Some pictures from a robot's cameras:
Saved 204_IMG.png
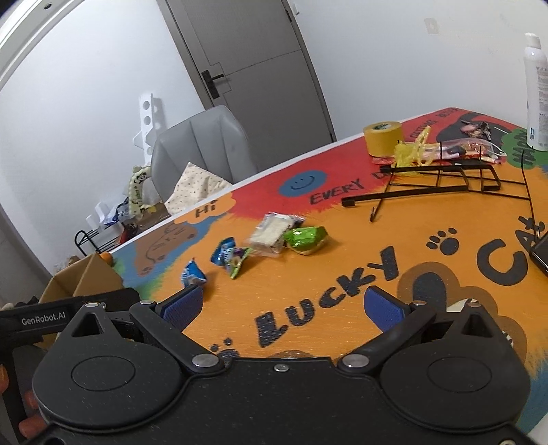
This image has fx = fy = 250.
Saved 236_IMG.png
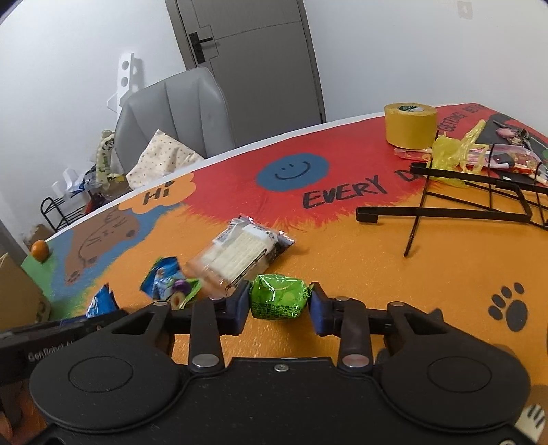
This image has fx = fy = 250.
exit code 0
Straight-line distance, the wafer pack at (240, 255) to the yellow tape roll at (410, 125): 0.275 m.
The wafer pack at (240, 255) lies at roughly 0.202 m from the camera.
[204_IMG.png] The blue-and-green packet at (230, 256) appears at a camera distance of 0.341 m.
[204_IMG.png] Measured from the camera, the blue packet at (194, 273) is 0.335 m away.
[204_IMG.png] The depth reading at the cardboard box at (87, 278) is 0.301 m.
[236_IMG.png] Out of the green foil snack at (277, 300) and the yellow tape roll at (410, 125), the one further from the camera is the yellow tape roll.
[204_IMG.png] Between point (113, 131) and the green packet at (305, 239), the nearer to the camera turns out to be the green packet at (305, 239).
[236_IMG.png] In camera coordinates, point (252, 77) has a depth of 1.561 m.
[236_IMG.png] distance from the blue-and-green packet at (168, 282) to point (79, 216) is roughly 2.285 m
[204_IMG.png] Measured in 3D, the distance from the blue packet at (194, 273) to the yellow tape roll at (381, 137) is 0.398 m.
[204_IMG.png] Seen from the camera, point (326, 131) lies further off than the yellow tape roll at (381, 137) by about 1.570 m.
